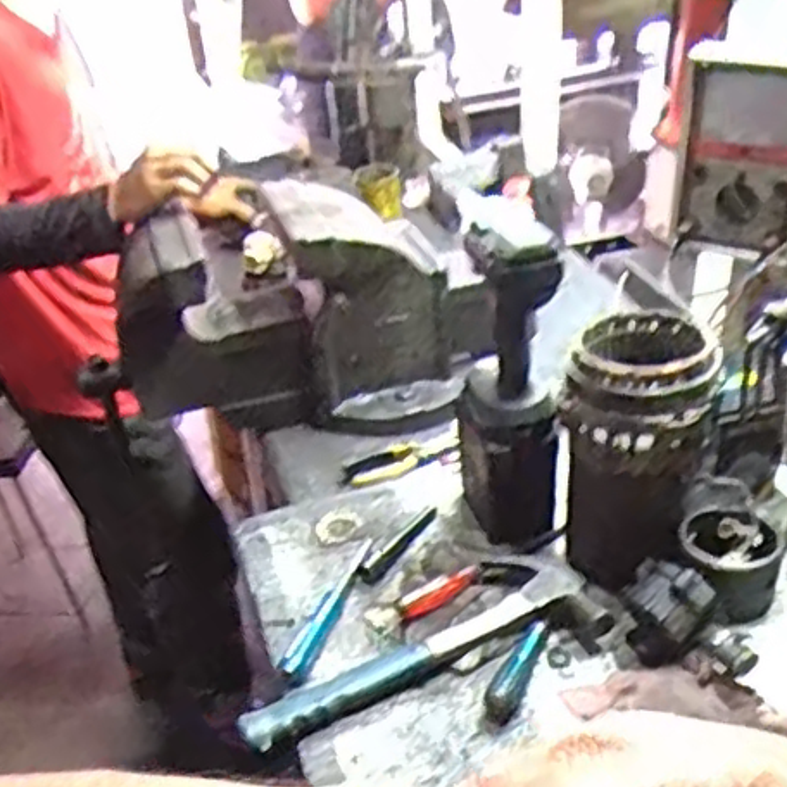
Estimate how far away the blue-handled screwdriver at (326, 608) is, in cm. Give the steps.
Edges: (368, 540), (287, 686)
True span parallel to the image plane ≈ 16.3 cm
Span in the image = sqrt((368 - 287)^2 + (686 - 540)^2) = 167 px
Focal length ≈ 960 px
Depth = focal length * true span / span in the image = 960 * 16.3 / 167 = 93.7 cm
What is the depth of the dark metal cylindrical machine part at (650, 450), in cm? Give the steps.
Edges: (654, 309), (605, 590)
True span parallel to the image plane ≈ 25.9 cm
Span in the image = sqrt((654 - 605)^2 + (590 - 309)^2) = 285 px
Depth = focal length * true span / span in the image = 960 * 25.9 / 285 = 87.2 cm
